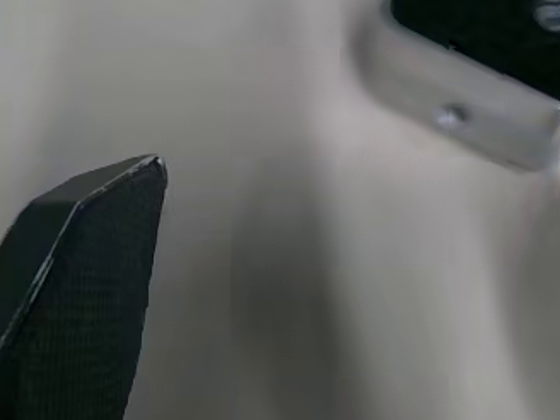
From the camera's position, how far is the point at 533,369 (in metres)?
0.110

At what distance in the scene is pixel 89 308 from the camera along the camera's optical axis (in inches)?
2.99

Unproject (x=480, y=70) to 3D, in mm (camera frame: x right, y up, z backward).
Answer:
(35, 24, -114)

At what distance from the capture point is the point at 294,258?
0.119m

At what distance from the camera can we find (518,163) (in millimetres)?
127

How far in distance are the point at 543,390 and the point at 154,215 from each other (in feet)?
0.218

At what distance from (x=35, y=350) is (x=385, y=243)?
6.9 cm

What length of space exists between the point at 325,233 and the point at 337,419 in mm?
31

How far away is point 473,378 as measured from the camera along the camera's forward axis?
11.0 centimetres

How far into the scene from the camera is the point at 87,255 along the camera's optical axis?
0.076 metres

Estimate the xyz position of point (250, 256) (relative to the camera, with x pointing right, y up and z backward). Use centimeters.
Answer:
(-0.5, -0.8, -11.9)

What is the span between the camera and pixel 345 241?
12.1 cm

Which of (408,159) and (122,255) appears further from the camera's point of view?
(408,159)

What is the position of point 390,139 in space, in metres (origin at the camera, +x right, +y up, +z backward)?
(0.021, 0.014, -0.130)

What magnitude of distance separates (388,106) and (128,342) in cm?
7.1

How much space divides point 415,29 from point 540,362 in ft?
0.197

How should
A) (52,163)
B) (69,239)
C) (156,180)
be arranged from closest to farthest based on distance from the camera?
1. (69,239)
2. (156,180)
3. (52,163)

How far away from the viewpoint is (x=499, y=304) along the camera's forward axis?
11.5 cm

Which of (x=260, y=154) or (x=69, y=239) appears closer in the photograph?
(x=69, y=239)

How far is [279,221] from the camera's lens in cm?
12.2

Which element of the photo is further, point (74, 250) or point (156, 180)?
point (156, 180)

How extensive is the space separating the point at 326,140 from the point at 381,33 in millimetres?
23

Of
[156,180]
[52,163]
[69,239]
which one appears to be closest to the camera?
[69,239]
